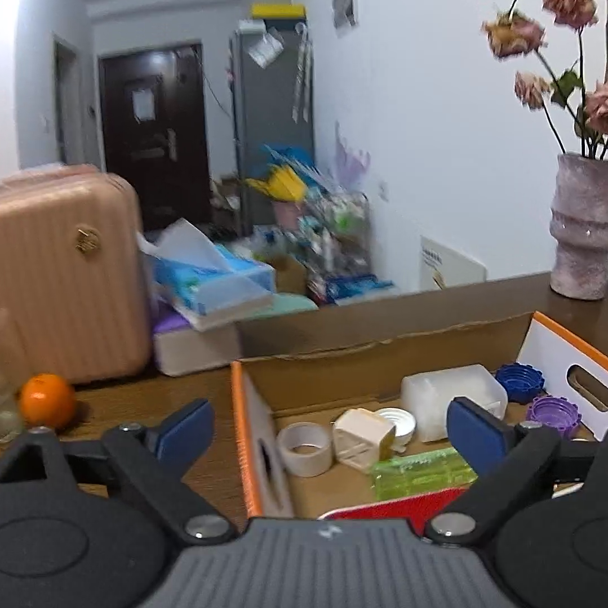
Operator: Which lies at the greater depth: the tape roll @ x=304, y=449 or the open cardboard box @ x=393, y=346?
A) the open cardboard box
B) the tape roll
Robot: A
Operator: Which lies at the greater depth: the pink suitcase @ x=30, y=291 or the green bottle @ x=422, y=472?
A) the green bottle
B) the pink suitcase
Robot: B
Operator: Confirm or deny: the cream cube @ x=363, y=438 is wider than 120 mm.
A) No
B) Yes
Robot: A
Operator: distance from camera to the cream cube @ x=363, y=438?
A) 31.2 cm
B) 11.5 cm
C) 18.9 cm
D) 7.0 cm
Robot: A
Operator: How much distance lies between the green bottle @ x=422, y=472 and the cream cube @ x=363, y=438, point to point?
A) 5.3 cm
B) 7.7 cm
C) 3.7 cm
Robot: A
